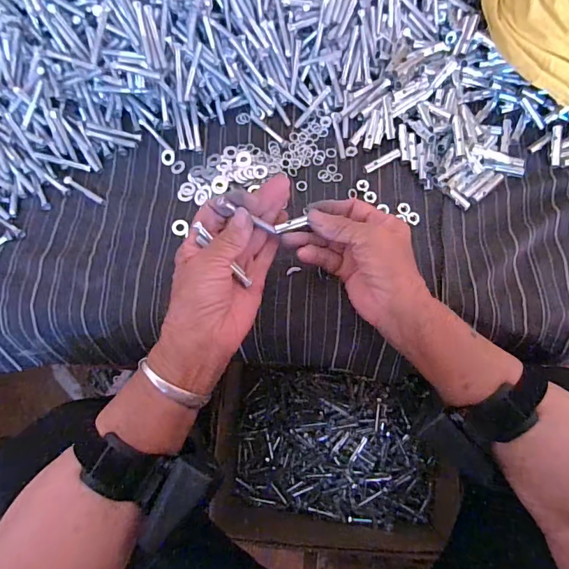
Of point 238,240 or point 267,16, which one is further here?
point 267,16

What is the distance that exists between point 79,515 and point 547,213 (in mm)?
506

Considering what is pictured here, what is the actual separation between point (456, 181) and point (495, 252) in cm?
8.8

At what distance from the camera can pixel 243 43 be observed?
0.46 meters

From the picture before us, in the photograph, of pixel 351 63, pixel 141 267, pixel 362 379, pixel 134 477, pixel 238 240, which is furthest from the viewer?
pixel 362 379

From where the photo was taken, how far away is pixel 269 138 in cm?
47.3

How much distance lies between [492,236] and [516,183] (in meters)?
0.07

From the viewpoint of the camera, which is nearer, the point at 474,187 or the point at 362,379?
the point at 474,187

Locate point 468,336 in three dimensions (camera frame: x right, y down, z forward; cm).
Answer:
(14.6, 4.1, 31.0)

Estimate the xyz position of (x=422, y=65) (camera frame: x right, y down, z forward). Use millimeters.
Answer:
(156, -245, 460)

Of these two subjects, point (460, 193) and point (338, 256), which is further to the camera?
point (460, 193)

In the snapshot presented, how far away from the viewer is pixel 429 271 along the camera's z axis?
41.1 cm

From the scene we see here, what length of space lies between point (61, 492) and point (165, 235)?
250 mm

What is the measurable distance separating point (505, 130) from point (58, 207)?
19.88 inches

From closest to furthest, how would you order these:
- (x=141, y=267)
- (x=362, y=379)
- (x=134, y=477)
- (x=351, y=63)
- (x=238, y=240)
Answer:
(x=134, y=477) → (x=238, y=240) → (x=141, y=267) → (x=351, y=63) → (x=362, y=379)

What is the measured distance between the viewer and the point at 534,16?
40.8cm

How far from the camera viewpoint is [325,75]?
0.47 metres

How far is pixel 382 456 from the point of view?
670 mm

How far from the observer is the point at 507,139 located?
451 mm

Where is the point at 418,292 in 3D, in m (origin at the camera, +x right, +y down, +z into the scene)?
(0.108, 0.007, 0.320)

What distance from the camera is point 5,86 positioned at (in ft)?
1.51

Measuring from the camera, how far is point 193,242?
33.9 centimetres

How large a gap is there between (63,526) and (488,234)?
450 mm
